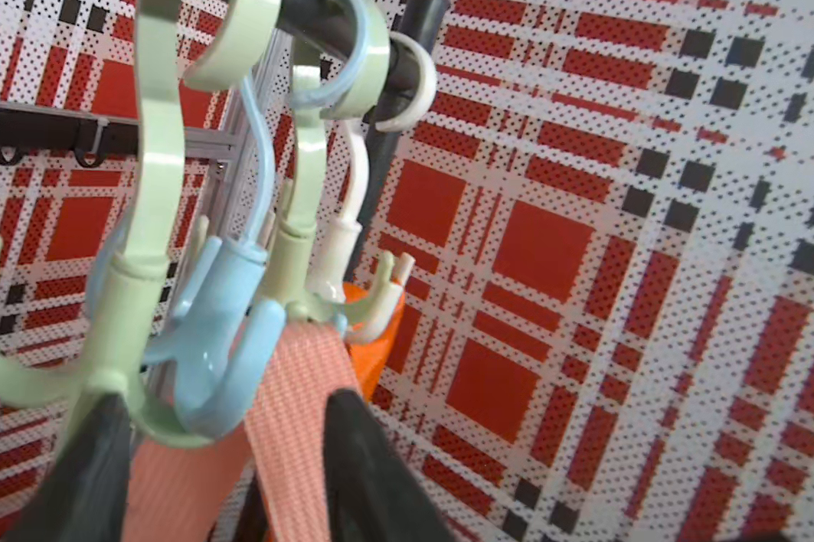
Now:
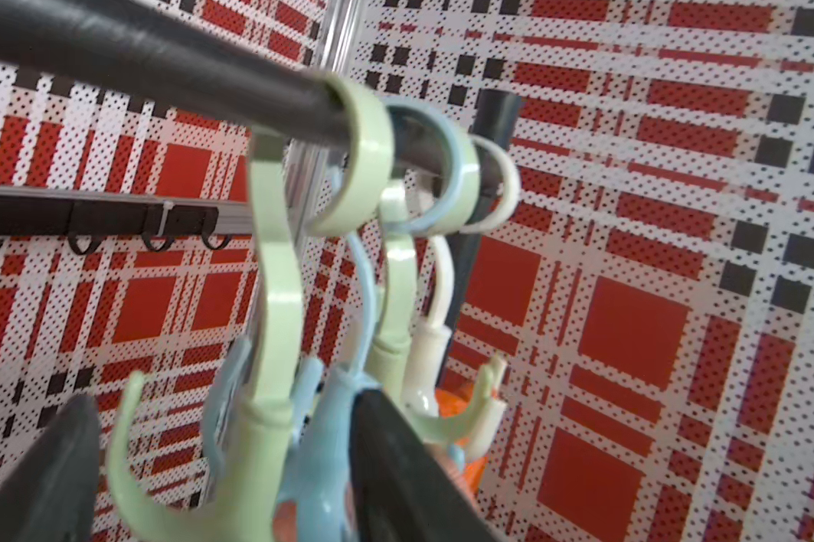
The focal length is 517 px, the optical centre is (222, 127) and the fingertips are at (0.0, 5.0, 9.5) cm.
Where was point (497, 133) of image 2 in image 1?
[422, 35]
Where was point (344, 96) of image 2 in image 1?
out of view
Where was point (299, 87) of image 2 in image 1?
out of view
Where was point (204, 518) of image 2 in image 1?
[70, 374]
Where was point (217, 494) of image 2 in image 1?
[85, 350]
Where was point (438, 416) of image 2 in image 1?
[343, 303]
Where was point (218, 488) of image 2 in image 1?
[88, 344]
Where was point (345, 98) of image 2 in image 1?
out of view
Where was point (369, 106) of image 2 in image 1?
out of view
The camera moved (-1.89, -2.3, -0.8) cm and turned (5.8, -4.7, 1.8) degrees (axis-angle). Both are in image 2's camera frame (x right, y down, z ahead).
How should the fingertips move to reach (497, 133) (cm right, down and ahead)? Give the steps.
In image 1: (422, 35)
Lens distortion: small, but non-square pixels can throw off triangulation
Estimated depth ≈ 25.2 cm
Right of the camera = (x − centre x) × depth / focal length = (497 − 222) × 25.2 / 517 = 13.4 cm
Down from the camera = (y − centre y) × depth / focal length = (133 − 127) × 25.2 / 517 = 0.3 cm
From the fingertips = (right, down, depth) − fingertips = (13.4, 0.3, 25.2) − (0.0, 5.0, 9.5) = (13.4, -4.7, 15.7) cm
Is that point where the fingertips would close? no
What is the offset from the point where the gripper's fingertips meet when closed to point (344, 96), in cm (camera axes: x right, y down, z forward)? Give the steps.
In image 1: out of view, so can't triangulate
Estimated depth ≈ 13.1 cm
Right of the camera = (x − centre x) × depth / focal length = (344 − 222) × 13.1 / 517 = 3.1 cm
Down from the camera = (y − centre y) × depth / focal length = (96 − 127) × 13.1 / 517 = -0.8 cm
From the fingertips = (right, down, depth) − fingertips = (3.1, -0.8, 13.1) − (0.0, 5.0, 9.5) = (3.1, -5.8, 3.6) cm
Is that point where the fingertips would close? no
